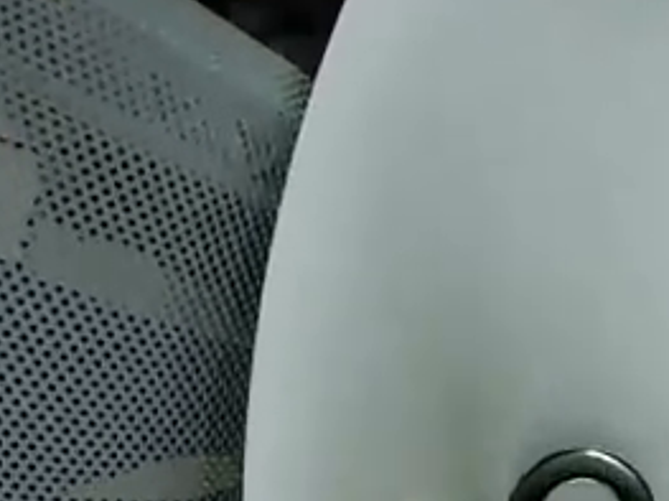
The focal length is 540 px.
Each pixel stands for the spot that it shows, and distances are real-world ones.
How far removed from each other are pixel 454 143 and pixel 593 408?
0.082 m

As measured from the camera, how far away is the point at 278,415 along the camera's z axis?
0.149m

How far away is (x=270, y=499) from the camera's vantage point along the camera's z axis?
144 mm

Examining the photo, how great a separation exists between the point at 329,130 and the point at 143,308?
7.9 cm

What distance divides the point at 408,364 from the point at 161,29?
12.2cm

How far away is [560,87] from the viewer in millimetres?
141

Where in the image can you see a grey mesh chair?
(16, 339)

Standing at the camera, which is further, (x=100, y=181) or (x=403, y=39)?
(x=403, y=39)

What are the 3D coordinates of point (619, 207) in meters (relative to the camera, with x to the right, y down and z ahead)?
(0.072, -0.012, 0.124)

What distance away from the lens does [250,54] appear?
173 millimetres

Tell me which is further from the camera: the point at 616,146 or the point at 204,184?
the point at 204,184

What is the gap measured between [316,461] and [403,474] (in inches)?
1.00

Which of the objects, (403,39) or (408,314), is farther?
(403,39)

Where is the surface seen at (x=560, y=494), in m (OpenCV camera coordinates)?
(0.050, 0.059, 0.110)

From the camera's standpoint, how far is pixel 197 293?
171mm

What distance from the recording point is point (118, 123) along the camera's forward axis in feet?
0.482

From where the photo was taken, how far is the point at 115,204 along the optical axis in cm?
15.1

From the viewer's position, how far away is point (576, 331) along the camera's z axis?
0.120 metres
